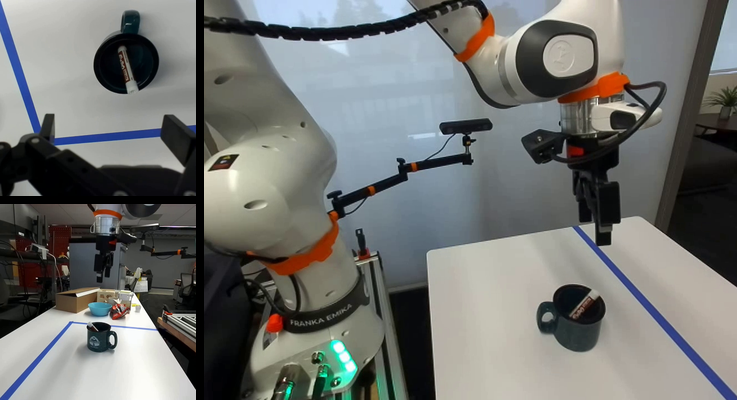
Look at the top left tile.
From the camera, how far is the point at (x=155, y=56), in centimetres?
It's roughly 32.7 cm from the lens.
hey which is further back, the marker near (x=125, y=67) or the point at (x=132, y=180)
I'd go with the marker near (x=125, y=67).
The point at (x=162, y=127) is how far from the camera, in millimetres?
Looks like 169 mm.
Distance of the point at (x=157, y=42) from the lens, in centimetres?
Depth: 41.2 cm.
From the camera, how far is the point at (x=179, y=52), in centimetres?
Estimated at 41.8 cm.
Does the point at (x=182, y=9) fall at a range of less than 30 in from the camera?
yes
